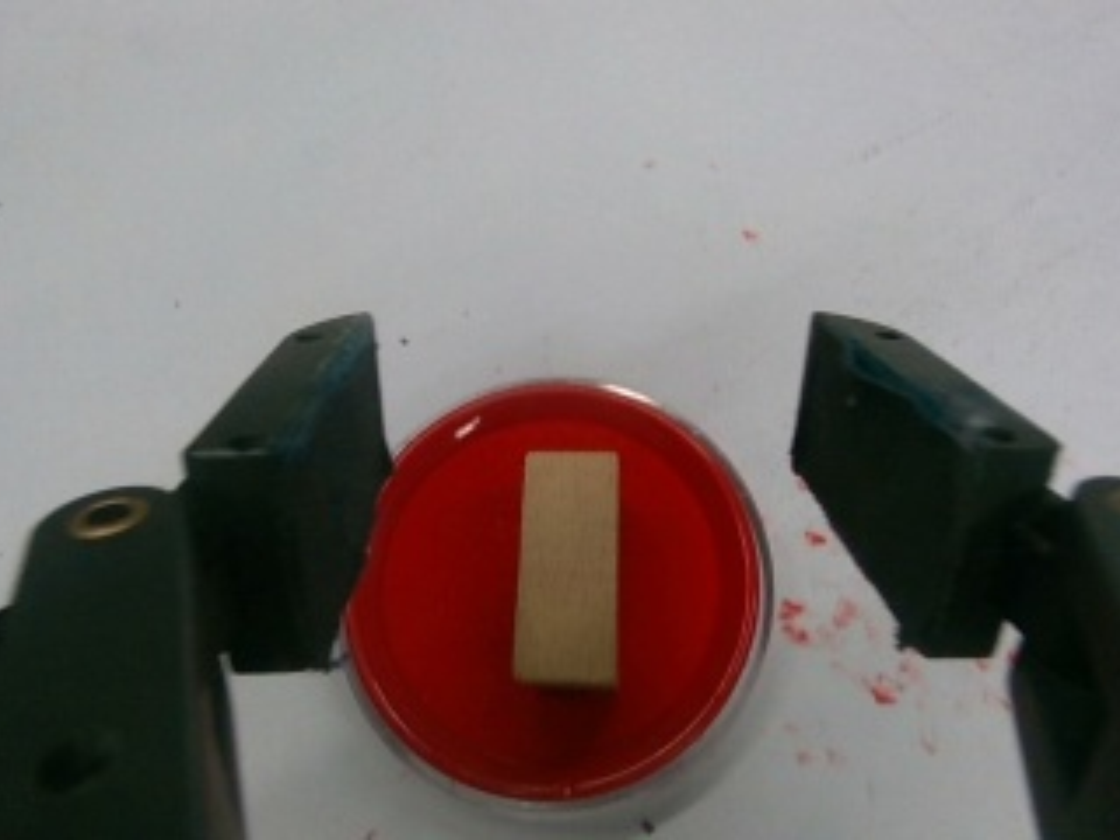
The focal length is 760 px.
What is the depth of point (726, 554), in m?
0.138
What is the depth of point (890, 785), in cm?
13.2
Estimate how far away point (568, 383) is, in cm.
15.3
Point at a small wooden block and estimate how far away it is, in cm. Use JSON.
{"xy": [565, 656], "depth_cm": 11.1}
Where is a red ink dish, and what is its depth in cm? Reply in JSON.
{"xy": [523, 743], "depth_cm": 13.1}
